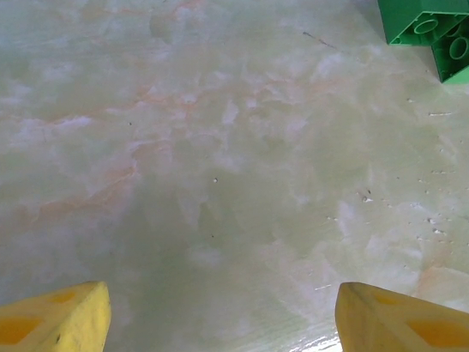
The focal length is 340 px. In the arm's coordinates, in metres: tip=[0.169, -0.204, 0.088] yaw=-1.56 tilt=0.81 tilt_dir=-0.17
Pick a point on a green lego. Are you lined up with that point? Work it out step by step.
Green lego: pixel (423, 3)
Spot straight below the gripper: (195, 275)
Offset right in the picture ≈ 0.122 m
Offset up in the picture ≈ 0.148 m
Picture right, in the arm's axes = (cos(yaw), sin(yaw)) = (cos(-1.56), sin(-1.56)) = (0.011, -1.000)
Picture up, in the arm's axes = (-sin(yaw), cos(yaw)) = (1.000, 0.011)
Move = offset right × picture right + offset up × picture up = 0.122 × (0.011, -1.000) + 0.148 × (1.000, 0.011) = (0.149, -0.120) m
New position = tip + move = (0.169, -0.204) + (0.149, -0.120) = (0.318, -0.324) m
Length of the move = √(0.149² + (-0.120)²) = 0.191 m
Lined up (within 0.02 m)? 0.191 ≥ 0.02, so no
